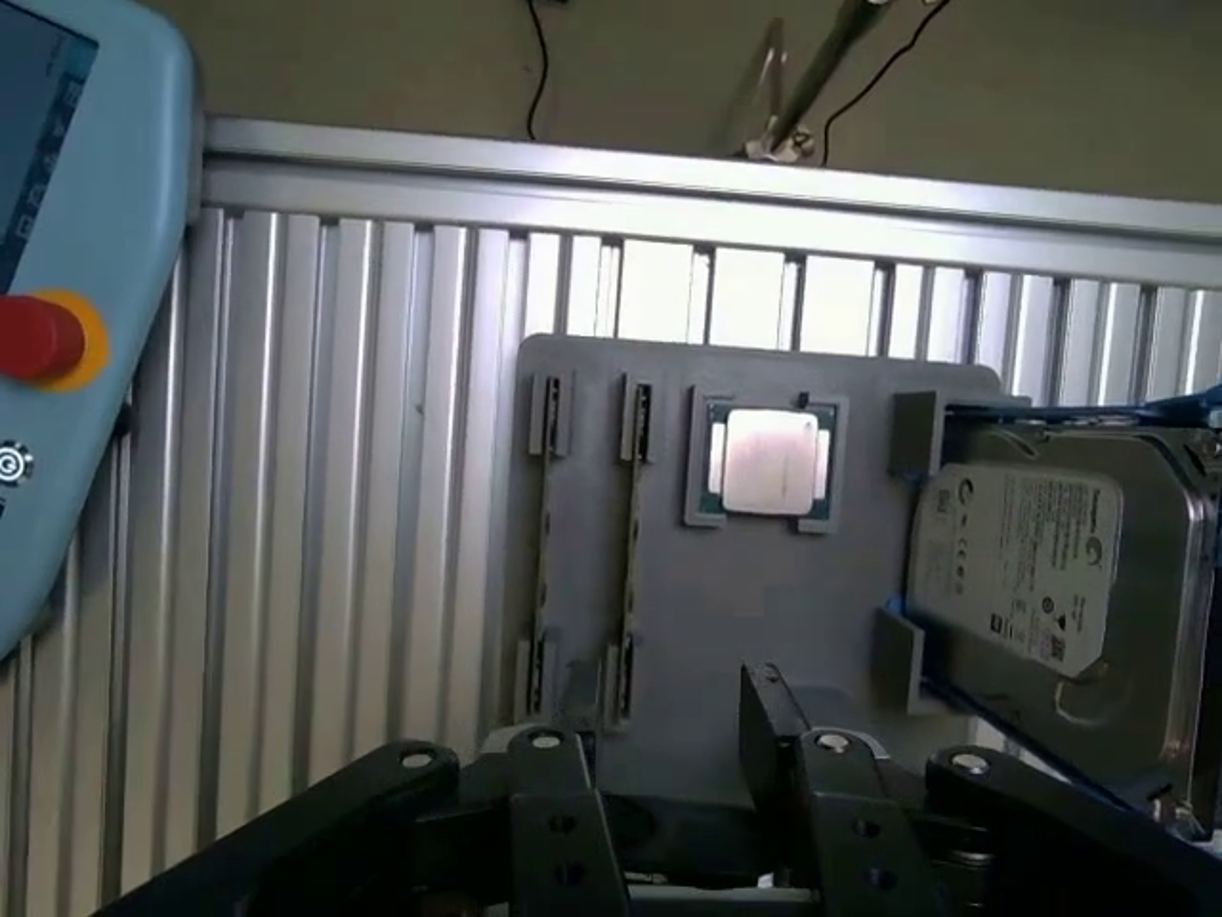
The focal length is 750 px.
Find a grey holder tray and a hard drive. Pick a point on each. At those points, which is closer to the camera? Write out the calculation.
Grey holder tray: at (764, 612), depth ≈ 32.4 cm
Hard drive: at (1039, 574), depth ≈ 23.3 cm
Compare the depths: 23.3 < 32.4
Closer: hard drive
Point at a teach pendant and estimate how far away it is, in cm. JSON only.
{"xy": [79, 285], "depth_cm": 27.0}
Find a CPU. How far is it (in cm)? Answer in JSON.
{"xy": [768, 463], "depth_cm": 30.7}
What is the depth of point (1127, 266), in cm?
33.1
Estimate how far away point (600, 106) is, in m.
1.116
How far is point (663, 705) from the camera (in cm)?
32.5
